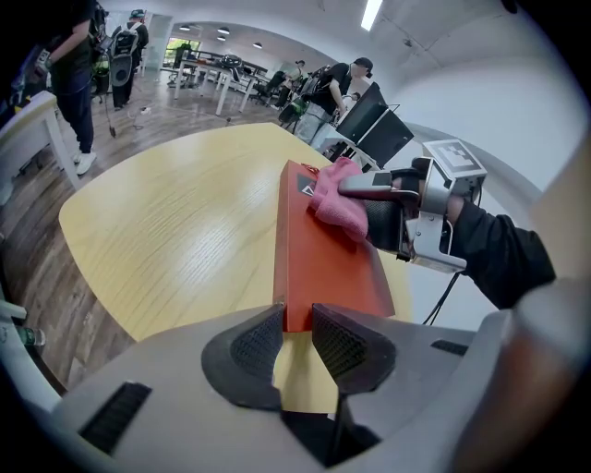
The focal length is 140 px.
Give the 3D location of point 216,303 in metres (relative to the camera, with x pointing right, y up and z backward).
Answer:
(-0.072, -0.062, -0.107)

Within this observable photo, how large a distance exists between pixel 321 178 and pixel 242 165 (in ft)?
0.462

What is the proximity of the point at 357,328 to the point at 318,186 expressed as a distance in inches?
7.59

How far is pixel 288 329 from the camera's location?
10.5 cm

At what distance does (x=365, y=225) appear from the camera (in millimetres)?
175

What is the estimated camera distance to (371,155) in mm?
1196

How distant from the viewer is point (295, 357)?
0.372ft

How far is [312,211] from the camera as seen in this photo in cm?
18.6

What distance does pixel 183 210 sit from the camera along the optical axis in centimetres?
13.3

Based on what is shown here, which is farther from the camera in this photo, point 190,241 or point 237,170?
point 237,170

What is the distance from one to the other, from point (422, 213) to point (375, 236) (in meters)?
0.078

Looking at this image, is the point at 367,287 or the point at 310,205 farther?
the point at 310,205

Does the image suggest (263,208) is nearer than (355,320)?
No

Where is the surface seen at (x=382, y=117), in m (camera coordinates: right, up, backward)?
(0.778, 1.059, -0.921)

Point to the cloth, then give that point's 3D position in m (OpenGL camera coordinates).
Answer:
(334,200), at (0.052, 0.046, -0.185)

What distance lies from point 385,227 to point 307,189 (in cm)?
12.9

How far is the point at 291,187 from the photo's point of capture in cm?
19.2

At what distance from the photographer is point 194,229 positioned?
131mm
